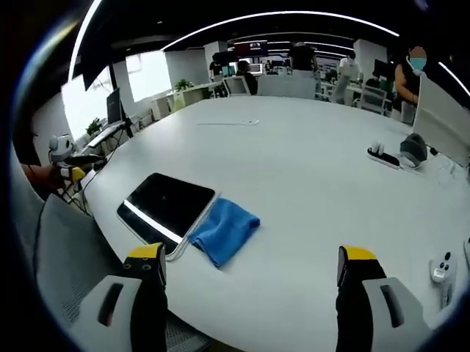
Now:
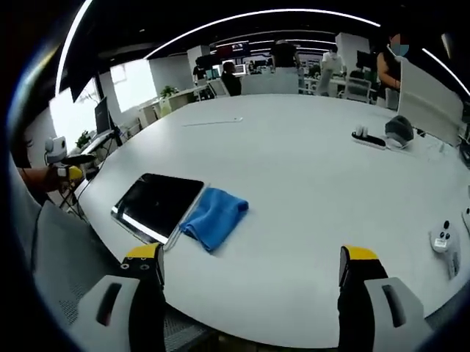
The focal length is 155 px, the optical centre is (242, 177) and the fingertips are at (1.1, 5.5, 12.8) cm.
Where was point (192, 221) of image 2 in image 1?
[201, 234]
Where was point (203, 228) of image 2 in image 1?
[212, 242]
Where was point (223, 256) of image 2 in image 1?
[231, 272]
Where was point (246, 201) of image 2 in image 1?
[258, 218]
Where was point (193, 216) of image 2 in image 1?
[203, 228]
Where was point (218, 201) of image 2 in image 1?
[229, 215]
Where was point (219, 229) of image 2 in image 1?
[228, 244]
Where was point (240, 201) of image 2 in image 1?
[252, 217]
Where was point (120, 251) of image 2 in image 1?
[123, 252]
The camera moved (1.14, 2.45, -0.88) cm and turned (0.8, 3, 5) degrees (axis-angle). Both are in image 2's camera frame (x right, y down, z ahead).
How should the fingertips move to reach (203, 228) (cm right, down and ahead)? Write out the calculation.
Match in image 1: (212, 242)
Lens distortion: too large to triangulate
Estimated depth: about 20.0 cm
Right of the camera: about -5.4 cm
Down from the camera: about 7.0 cm
From the fingertips = (right, down, depth) - fingertips = (-5.4, 7.0, 20.0) - (1.1, 5.5, 12.8) = (-6.5, 1.5, 7.2) cm
Is that point where the fingertips would close? no
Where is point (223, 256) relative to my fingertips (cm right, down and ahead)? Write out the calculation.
Match in image 1: (231, 272)
Lens distortion: too large to triangulate
Estimated depth: about 18.4 cm
Right of the camera: about -2.5 cm
Down from the camera: about 10.4 cm
From the fingertips = (right, down, depth) - fingertips = (-2.5, 10.4, 18.4) - (1.1, 5.5, 12.8) = (-3.6, 4.9, 5.6) cm
Is that point where the fingertips would close? no
